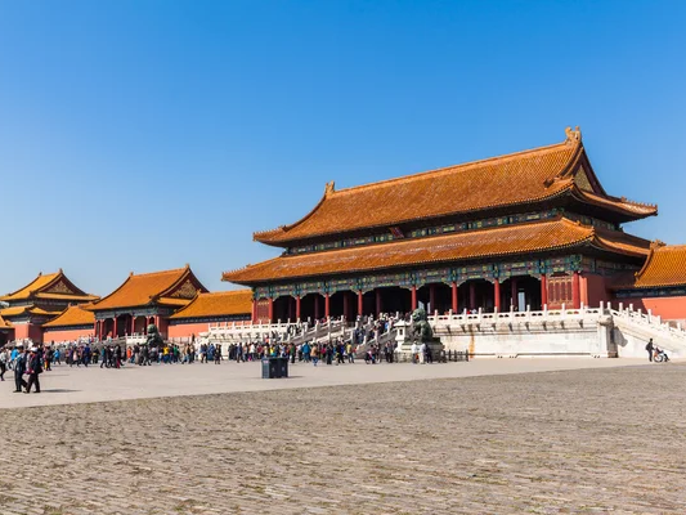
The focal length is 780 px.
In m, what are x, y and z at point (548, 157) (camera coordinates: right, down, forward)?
(14.95, -7.24, 56.55)

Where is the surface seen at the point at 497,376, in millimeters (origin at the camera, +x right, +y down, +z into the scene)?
(5144, 3965, 25962)

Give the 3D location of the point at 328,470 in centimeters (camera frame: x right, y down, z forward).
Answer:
(-15, 233, 852)

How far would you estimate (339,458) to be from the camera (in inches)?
365

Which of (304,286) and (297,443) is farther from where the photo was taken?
(304,286)

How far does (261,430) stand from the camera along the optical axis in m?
12.1

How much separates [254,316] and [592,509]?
196ft

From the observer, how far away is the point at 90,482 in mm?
7996

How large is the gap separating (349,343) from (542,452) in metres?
37.0

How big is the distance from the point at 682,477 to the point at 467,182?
173 feet

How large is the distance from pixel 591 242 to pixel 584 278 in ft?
8.29

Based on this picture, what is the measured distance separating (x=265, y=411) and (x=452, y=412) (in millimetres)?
3576

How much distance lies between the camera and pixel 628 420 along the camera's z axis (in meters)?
12.8

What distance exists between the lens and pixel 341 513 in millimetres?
6574

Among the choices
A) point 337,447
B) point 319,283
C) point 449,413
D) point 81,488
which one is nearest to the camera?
point 81,488

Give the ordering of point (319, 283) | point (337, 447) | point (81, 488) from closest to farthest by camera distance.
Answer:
point (81, 488) < point (337, 447) < point (319, 283)

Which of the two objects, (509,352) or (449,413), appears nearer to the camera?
(449,413)

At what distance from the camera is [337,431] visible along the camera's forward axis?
11790mm

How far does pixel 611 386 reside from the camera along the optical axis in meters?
20.3

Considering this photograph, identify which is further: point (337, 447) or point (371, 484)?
point (337, 447)

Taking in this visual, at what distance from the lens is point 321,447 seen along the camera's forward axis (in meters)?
10.2

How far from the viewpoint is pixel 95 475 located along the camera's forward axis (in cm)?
833

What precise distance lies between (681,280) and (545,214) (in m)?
10.0
